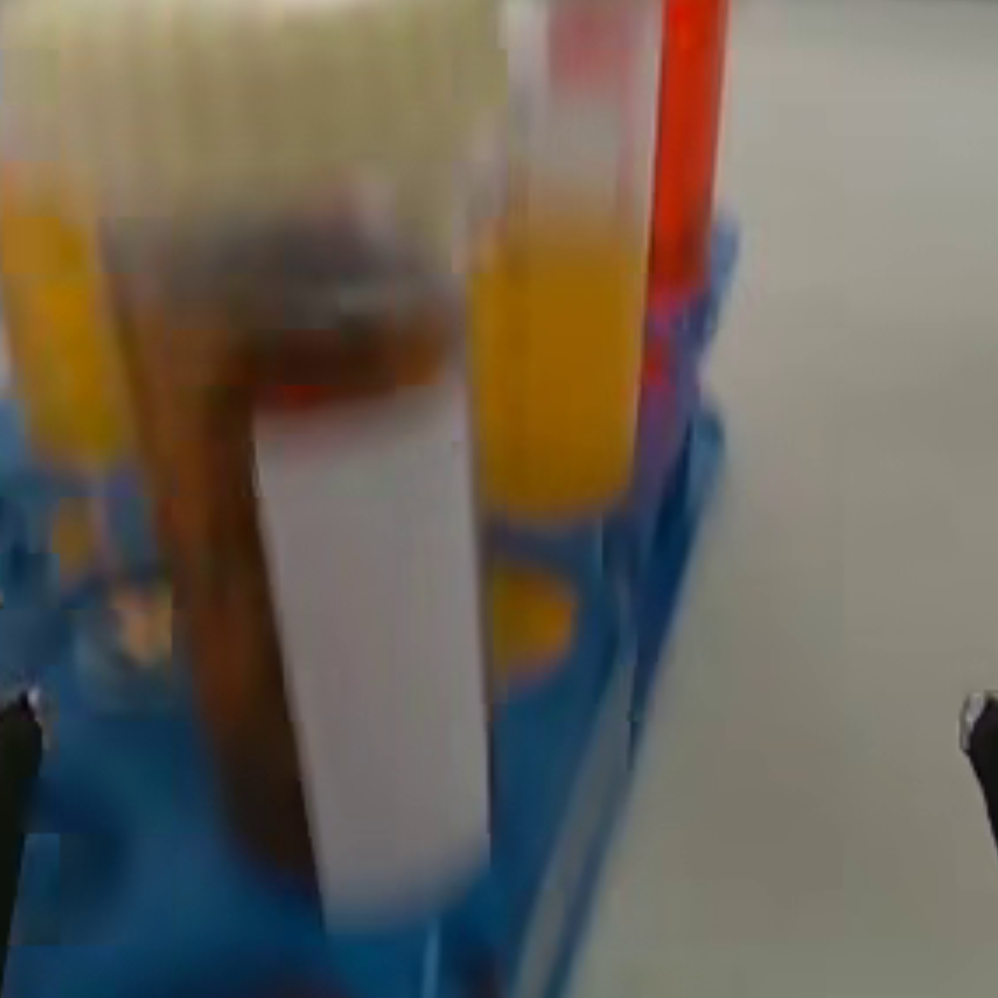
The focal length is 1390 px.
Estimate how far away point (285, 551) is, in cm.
11.4
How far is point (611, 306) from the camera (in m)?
0.174
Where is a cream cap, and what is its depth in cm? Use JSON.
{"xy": [236, 71], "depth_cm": 9.5}
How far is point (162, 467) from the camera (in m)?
0.117
